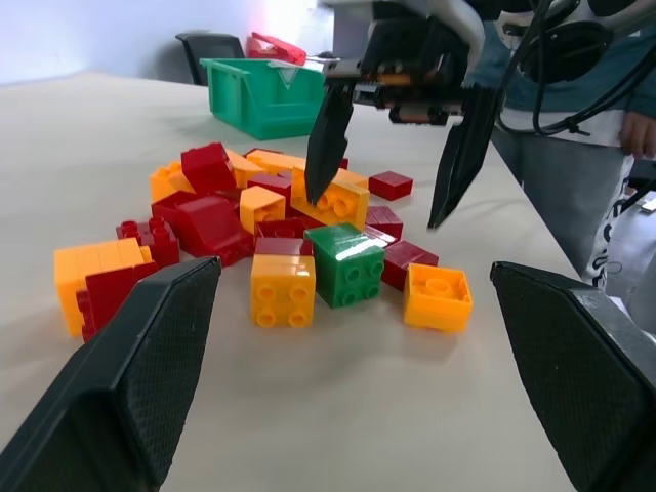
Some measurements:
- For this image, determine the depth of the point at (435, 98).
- 0.219 m
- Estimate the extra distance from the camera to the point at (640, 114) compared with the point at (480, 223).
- 0.365 m
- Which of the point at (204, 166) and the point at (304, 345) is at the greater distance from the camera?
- the point at (204, 166)
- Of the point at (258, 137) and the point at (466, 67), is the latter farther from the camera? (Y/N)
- N
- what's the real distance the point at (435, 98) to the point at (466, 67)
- 0.022 m
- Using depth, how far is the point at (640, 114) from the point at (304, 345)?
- 0.819 m
